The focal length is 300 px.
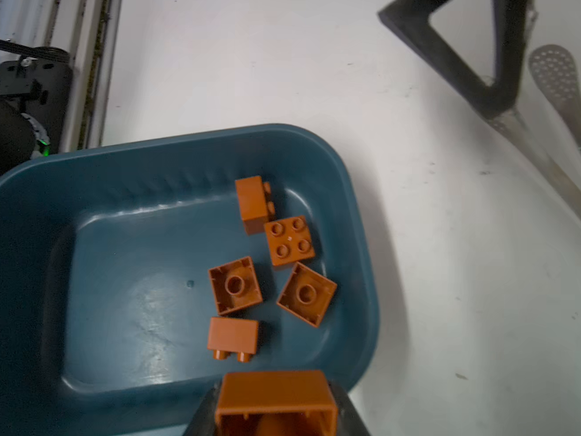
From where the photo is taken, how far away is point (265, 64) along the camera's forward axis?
30.1 cm

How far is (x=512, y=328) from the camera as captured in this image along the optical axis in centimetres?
22.6

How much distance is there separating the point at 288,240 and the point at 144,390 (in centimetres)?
14.2

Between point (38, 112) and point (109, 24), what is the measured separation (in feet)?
0.442

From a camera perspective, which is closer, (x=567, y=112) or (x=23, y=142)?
(x=23, y=142)

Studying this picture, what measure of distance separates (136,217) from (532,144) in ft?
1.143

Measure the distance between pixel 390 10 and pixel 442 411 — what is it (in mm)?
231

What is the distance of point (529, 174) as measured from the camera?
0.268m

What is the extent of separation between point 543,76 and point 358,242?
0.853 feet

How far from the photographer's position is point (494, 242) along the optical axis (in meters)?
0.247

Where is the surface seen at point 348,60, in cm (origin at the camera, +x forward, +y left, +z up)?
(30.4, -5.6, 14.5)

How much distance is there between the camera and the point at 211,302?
0.732ft

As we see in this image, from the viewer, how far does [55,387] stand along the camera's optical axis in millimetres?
199

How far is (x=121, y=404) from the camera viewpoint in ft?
0.640

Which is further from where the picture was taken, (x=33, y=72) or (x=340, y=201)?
(x=33, y=72)

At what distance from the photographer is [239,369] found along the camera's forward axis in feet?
0.683

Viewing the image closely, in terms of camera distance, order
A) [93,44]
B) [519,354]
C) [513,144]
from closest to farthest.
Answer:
[519,354] < [513,144] < [93,44]

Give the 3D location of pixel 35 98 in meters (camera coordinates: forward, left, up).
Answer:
(0.271, 0.238, 0.104)

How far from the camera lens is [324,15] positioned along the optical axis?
12.72 inches

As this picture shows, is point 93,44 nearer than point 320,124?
No

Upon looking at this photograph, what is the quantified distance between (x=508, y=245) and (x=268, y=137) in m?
0.206

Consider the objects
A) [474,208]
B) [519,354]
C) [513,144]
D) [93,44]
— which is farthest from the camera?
[93,44]

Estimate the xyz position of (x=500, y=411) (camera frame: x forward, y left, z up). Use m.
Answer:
(0.208, -0.144, -0.125)
